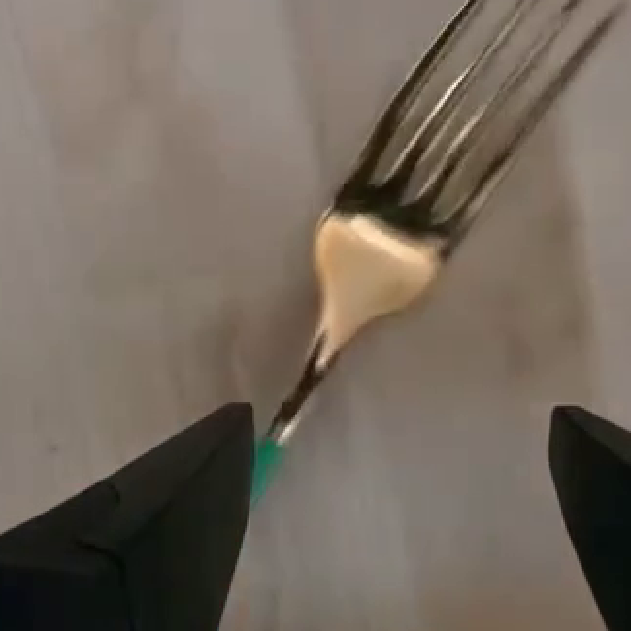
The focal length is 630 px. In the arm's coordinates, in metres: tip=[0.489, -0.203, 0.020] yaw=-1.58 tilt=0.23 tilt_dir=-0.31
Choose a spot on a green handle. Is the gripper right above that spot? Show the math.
Green handle: at (268, 453)
Where the gripper would land: (390, 397)
Gap right in the picture ≈ -0.025 m
Gap up in the picture ≈ -0.012 m
Picture right, in the arm's axes = (cos(yaw), sin(yaw)) = (cos(-1.58), sin(-1.58)) = (-0.009, -1.000)
Picture up, in the arm's axes = (-sin(yaw), cos(yaw)) = (1.000, -0.009)
Move = gap right × picture right + gap up × picture up = -0.025 × (-0.009, -1.000) + (-0.012) × (1.000, -0.009) = (-0.012, 0.025) m
New position = tip + move = (0.489, -0.203) + (-0.012, 0.025) = (0.477, -0.178) m
Length of the move = √((-0.012)² + 0.025²) = 0.028 m
Lined up (within 0.02 m)? 0.028 ≥ 0.02, so no
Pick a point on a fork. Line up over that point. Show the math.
Fork: at (414, 191)
Where the gripper would land: (390, 397)
Gap right in the picture ≈ 0.004 m
Gap up in the picture ≈ 0.041 m
Picture right, in the arm's axes = (cos(yaw), sin(yaw)) = (cos(-1.58), sin(-1.58)) = (-0.009, -1.000)
Picture up, in the arm's axes = (-sin(yaw), cos(yaw)) = (1.000, -0.009)
Move = gap right × picture right + gap up × picture up = 0.004 × (-0.009, -1.000) + 0.041 × (1.000, -0.009) = (0.041, -0.004) m
New position = tip + move = (0.489, -0.203) + (0.041, -0.004) = (0.530, -0.207) m
Length of the move = √(0.041² + (-0.004)²) = 0.041 m
Lined up already (within 0.02 m)? 0.041 ≥ 0.02, so no
